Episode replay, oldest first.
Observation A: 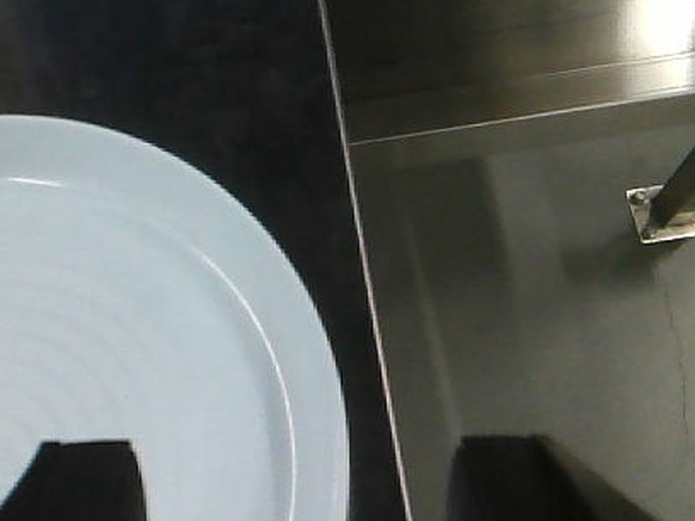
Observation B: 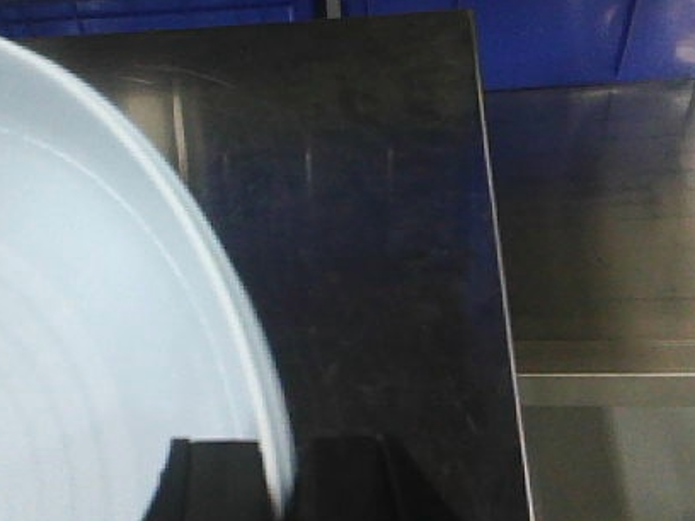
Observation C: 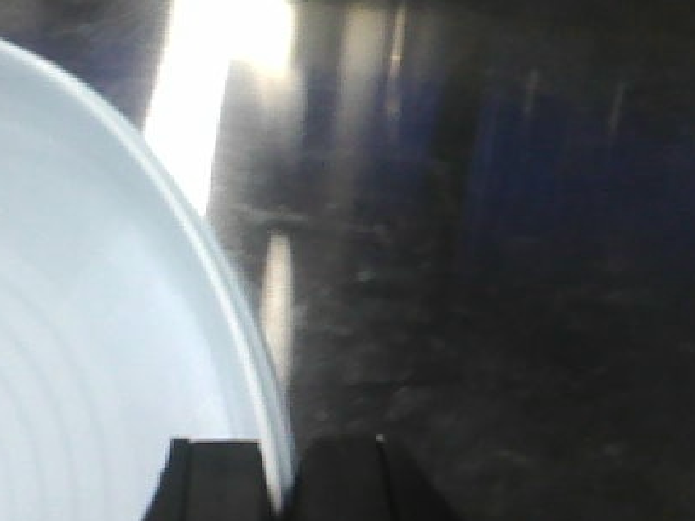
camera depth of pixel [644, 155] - 444 mm
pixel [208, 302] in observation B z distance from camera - 133 mm
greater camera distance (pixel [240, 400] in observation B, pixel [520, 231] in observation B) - pixel [520, 231] in observation B
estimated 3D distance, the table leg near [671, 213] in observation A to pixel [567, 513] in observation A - 965 mm
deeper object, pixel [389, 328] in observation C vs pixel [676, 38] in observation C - pixel [676, 38] in observation C
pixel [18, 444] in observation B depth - 158 mm
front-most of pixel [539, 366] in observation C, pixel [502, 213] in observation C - pixel [539, 366] in observation C
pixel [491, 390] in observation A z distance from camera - 1061 mm
